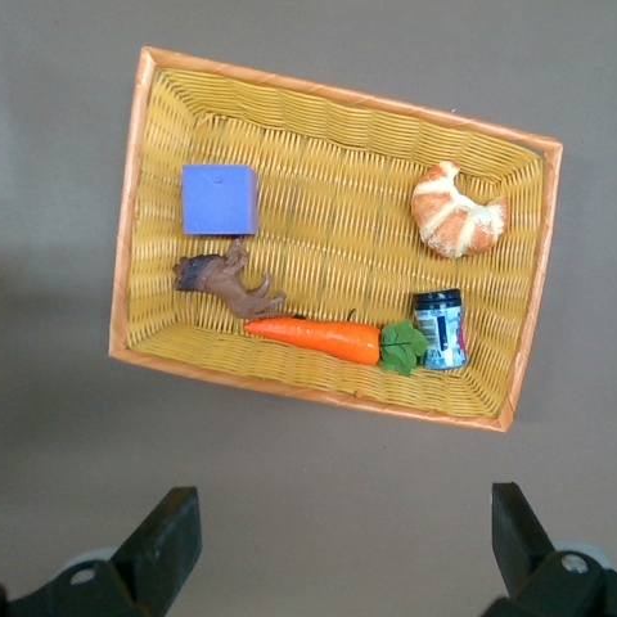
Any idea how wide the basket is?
Best guess: 39.6 cm.
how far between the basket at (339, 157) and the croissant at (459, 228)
Close to 14.7 cm.
